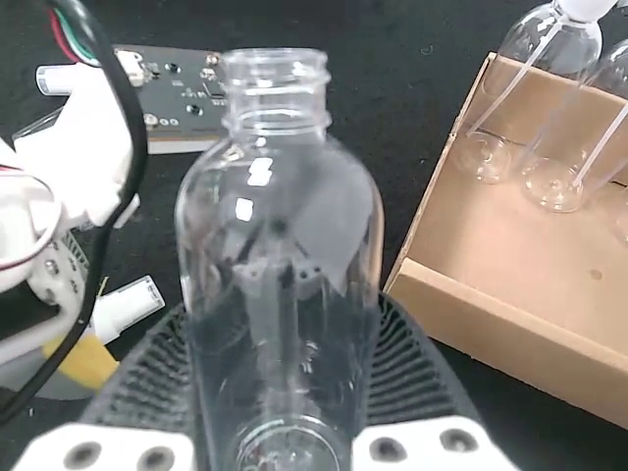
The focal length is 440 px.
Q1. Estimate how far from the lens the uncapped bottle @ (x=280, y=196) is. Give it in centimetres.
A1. About 11.6 cm from the camera.

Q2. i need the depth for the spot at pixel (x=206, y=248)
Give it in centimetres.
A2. Close to 12.0 cm.

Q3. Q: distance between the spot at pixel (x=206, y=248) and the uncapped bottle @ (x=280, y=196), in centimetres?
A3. Estimated: 2.5 cm.

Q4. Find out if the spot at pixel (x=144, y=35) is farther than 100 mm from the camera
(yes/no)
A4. Yes.

